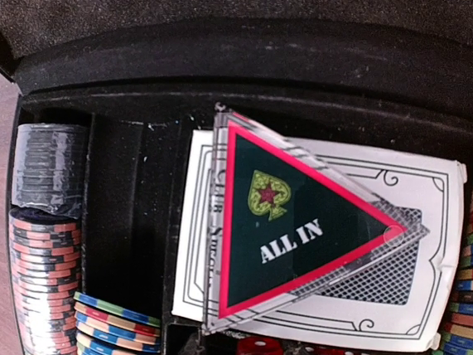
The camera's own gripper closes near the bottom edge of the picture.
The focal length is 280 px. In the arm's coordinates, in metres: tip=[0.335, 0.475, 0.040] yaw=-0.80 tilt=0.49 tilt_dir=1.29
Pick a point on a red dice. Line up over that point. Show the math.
Red dice: at (260, 354)
Spot straight below the gripper: (243, 345)
Gap right in the image ≈ 0.008 m
Gap up in the image ≈ -0.001 m
Image right, in the arm's axes = (cos(yaw), sin(yaw)) = (cos(-0.80), sin(-0.80)) = (0.697, -0.717)
Image up, in the arm's axes = (-sin(yaw), cos(yaw)) = (0.717, 0.697)
Move = gap right × image right + gap up × image up = 0.008 × (0.697, -0.717) + (-0.001) × (0.717, 0.697) = (0.005, -0.006) m
Target = tip + move = (0.335, 0.475) + (0.005, -0.006) = (0.340, 0.469) m
Length of the move = √(0.005² + (-0.006)²) = 0.008 m
Already lined up (within 0.02 m)? 0.008 < 0.02, so yes
